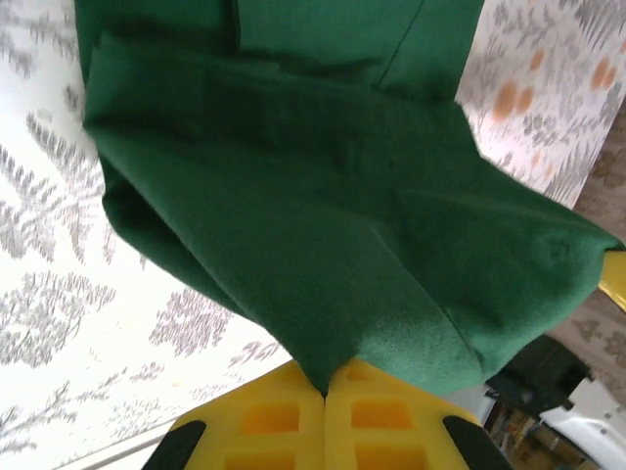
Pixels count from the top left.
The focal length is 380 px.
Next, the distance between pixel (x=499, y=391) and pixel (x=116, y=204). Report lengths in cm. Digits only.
48
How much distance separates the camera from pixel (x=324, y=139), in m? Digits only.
0.23
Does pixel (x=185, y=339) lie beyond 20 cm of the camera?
yes
